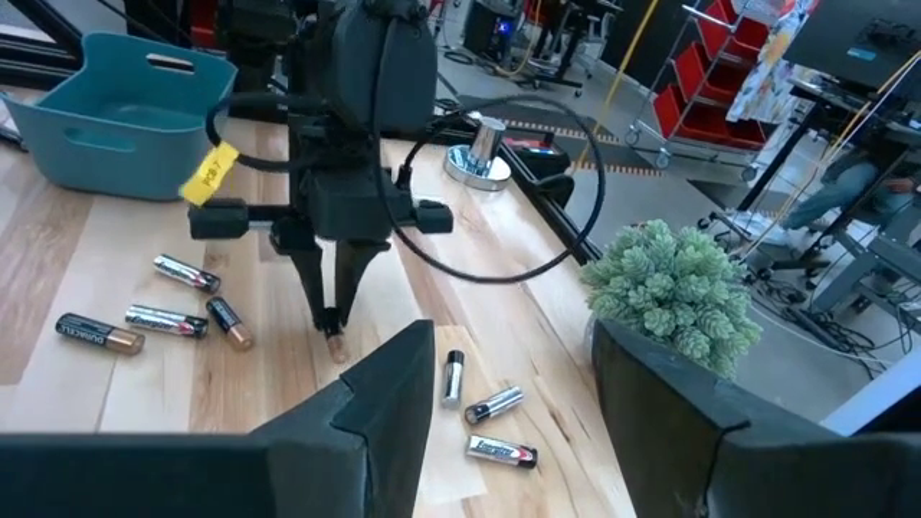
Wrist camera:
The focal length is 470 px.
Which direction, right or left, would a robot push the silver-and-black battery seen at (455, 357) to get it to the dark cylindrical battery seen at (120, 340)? left
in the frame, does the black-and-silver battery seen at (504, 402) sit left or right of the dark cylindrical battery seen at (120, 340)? right
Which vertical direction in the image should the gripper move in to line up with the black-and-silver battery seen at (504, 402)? down
